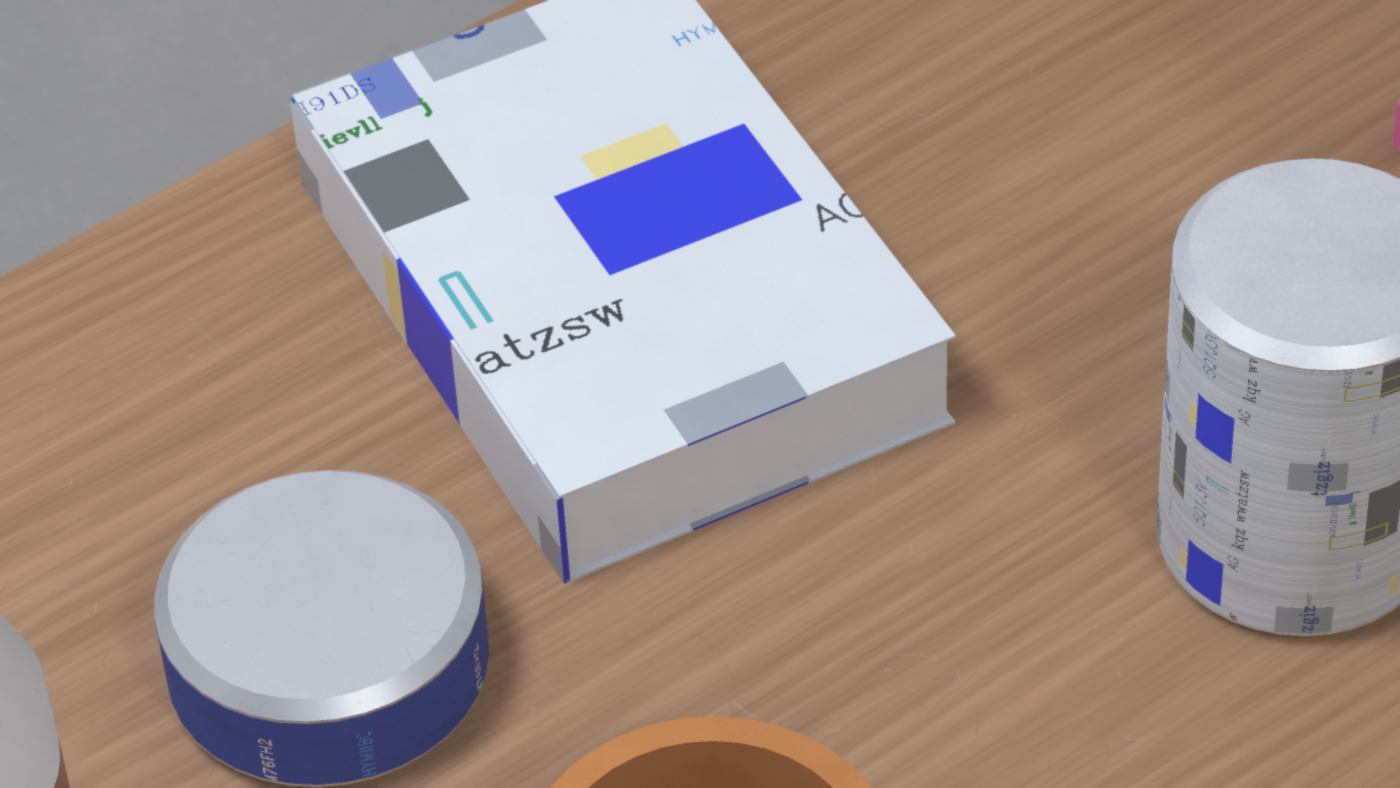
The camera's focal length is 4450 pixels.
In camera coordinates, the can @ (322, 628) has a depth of 1139 millimeters.
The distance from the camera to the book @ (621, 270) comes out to 1222 millimeters.
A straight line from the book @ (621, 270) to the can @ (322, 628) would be 146 millimeters long.
